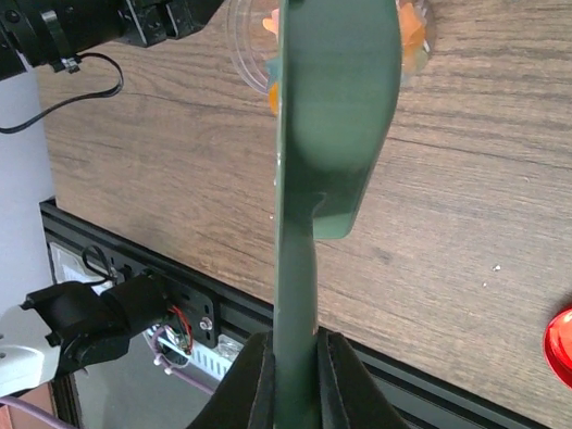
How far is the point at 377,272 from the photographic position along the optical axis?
33.4cm

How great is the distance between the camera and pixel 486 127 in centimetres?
25.6

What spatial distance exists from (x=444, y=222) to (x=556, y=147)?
8.2 centimetres

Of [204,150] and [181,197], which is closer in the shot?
[204,150]

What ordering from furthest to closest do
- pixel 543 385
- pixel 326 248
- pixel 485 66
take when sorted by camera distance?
pixel 326 248 > pixel 543 385 > pixel 485 66

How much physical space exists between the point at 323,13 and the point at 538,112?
210mm

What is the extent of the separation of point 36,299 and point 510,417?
41.8 cm

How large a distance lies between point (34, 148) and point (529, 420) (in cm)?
70.3

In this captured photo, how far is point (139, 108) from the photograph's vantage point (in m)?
0.46

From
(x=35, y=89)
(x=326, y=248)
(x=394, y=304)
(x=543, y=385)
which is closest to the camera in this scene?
(x=543, y=385)

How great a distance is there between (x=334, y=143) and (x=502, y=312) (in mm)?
250

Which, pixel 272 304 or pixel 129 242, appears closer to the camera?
pixel 272 304

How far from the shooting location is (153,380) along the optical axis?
0.61m

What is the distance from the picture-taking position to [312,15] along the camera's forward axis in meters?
0.08

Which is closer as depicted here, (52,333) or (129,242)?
(52,333)

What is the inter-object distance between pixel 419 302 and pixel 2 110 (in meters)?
0.61

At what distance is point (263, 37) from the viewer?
0.20 meters

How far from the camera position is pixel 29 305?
1.319 feet

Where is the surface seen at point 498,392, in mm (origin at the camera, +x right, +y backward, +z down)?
(151, -301, 127)

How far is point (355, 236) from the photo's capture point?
33.7 centimetres

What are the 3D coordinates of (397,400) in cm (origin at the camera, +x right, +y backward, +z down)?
(9.3, -35.5, 15.5)

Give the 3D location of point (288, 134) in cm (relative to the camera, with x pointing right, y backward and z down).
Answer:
(0.1, -8.6, -1.6)

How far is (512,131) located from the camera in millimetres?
248
